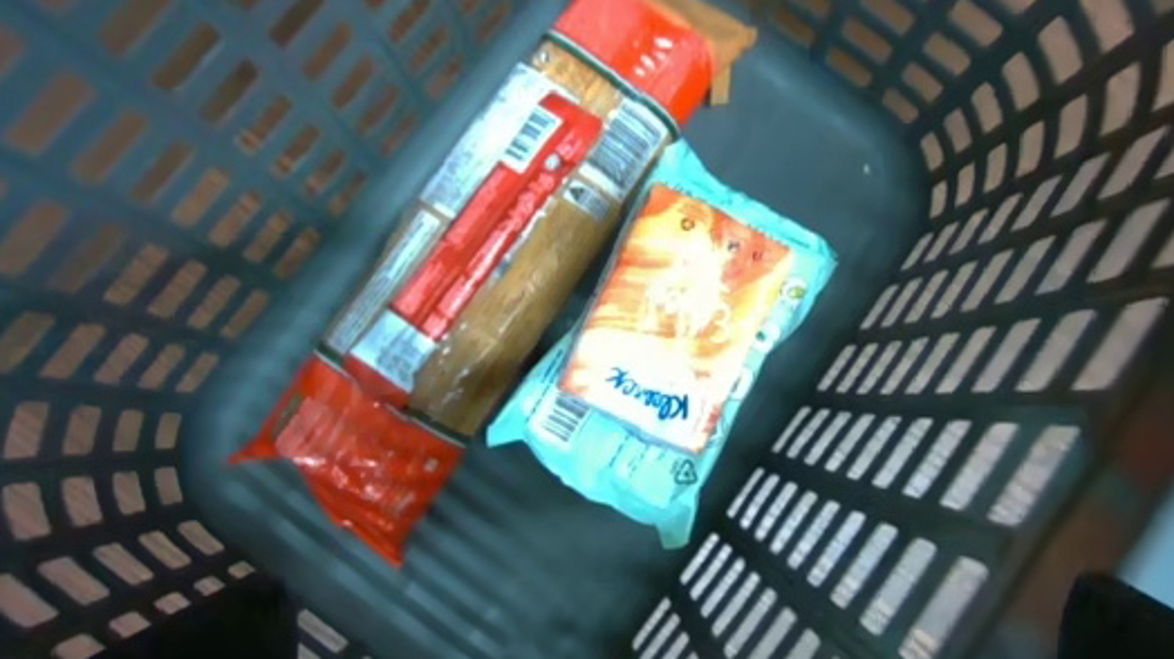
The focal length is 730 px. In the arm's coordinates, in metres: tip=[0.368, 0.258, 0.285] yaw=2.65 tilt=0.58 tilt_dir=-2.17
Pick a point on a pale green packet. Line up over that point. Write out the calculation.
Pale green packet: at (630, 474)
Spot straight below the gripper: (630, 505)
Gap right in the picture ≈ 0.000 m
Gap up in the picture ≈ 0.010 m
Picture right, in the arm's axes = (cos(yaw), sin(yaw)) = (cos(2.65), sin(2.65)) = (-0.882, 0.472)
Picture up, in the arm's axes = (-sin(yaw), cos(yaw)) = (-0.472, -0.882)
Move = gap right × picture right + gap up × picture up = 0.000 × (-0.882, 0.472) + 0.010 × (-0.472, -0.882) = (-0.005, -0.009) m
New position = tip + move = (0.368, 0.258) + (-0.005, -0.009) = (0.363, 0.249) m
Distance to move = √((-0.005)² + (-0.009)²) = 0.010 m
Lined up before the move (within 0.02 m)? 0.010 < 0.02, so yes
